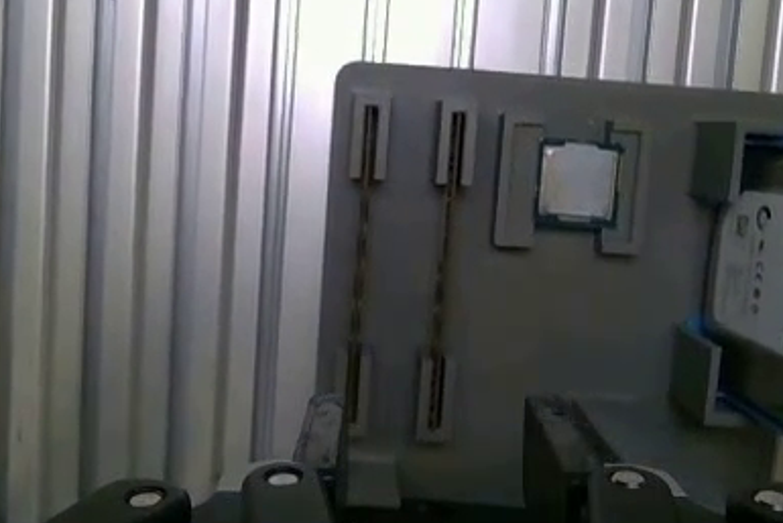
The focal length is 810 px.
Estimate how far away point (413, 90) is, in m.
0.344
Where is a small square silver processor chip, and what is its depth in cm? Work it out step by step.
Location: (578, 182)
Edges: (574, 223), (581, 142)
Size in the image = √((581 - 574)² + (223 - 142)²) = 81 px
Actual size ≈ 3.4 cm
Distance from the camera = focal length × actual size / size in the image = 810 × 3.4 / 81 = 34.0 cm
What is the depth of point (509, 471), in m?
0.362
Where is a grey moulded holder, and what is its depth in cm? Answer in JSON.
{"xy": [539, 340], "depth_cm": 35.7}
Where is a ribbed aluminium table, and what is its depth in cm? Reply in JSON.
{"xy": [33, 114], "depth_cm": 34.9}
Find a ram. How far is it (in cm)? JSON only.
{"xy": [360, 275], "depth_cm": 34.9}
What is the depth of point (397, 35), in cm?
35.0
